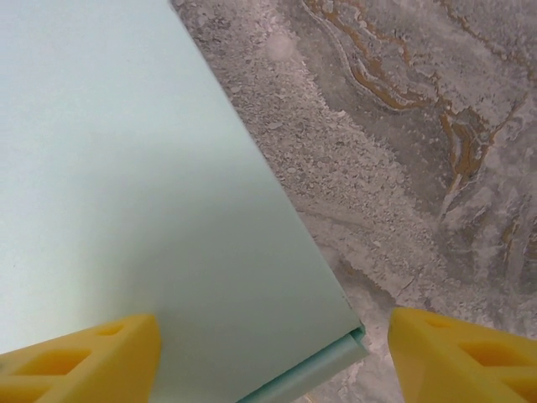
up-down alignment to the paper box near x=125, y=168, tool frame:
4.0cm up.
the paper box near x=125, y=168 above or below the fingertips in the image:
Above.
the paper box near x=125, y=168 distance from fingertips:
6.3cm.
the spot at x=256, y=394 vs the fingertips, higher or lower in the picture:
Lower.
